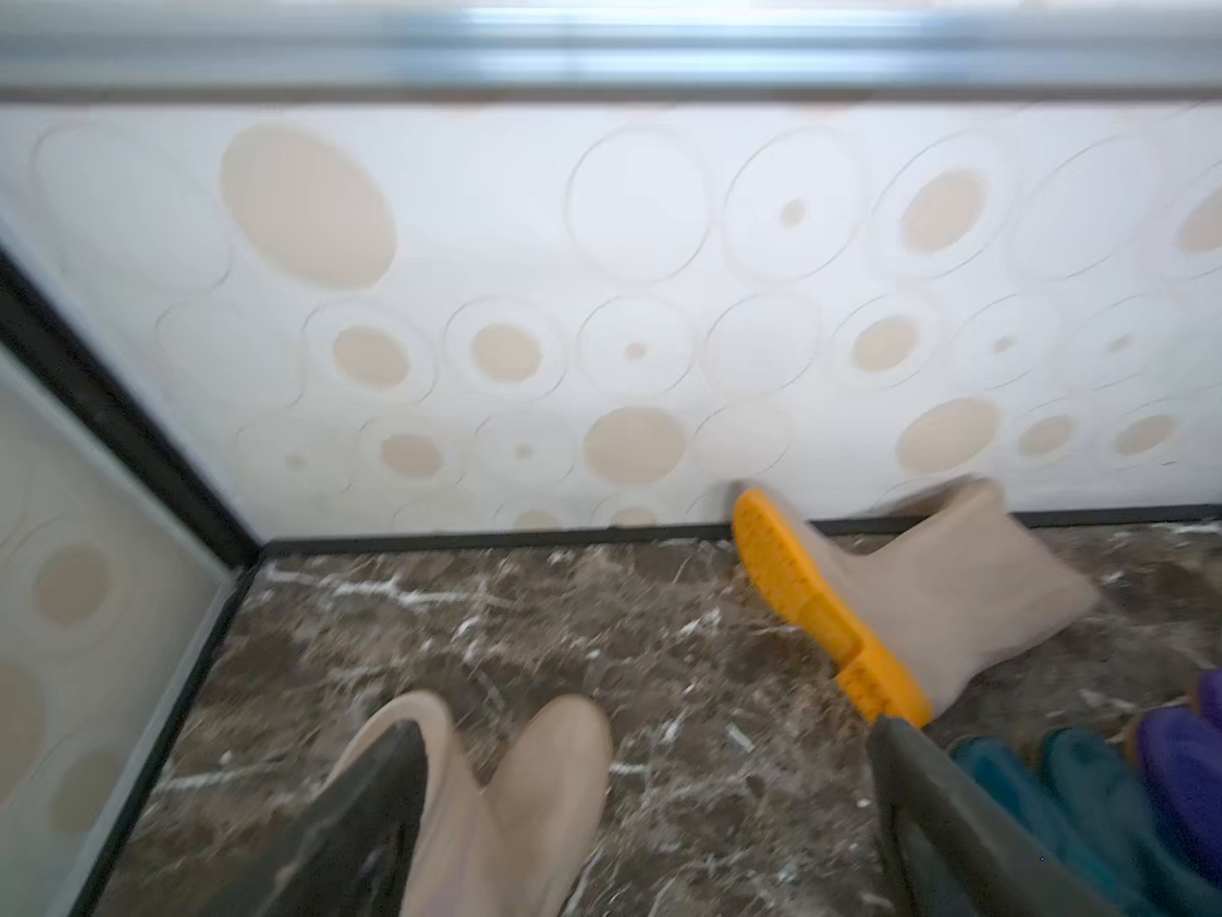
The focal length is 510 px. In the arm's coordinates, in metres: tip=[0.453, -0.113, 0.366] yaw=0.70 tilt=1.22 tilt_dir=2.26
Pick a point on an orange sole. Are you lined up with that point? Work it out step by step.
Orange sole: pixel (877, 682)
Going straight down, the gripper lands at: (633, 913)
Gap right in the picture: about 0.197 m
Gap up in the picture: about 0.133 m
Picture right, in the arm's axes = (cos(yaw), sin(yaw)) = (cos(0.70), sin(0.70)) = (0.765, 0.644)
Picture up, in the arm's axes = (-sin(yaw), cos(yaw)) = (-0.644, 0.765)
Move = gap right * picture right + gap up * picture up = 0.197 * (0.765, 0.644) + 0.133 * (-0.644, 0.765) = (0.065, 0.229) m
New position = tip + move = (0.453, -0.113) + (0.065, 0.229) = (0.518, 0.116) m
Length of the move = sqrt(0.065^2 + 0.229^2) = 0.238 m
Lined up (within 0.02 m)? 0.238 >= 0.02, so no
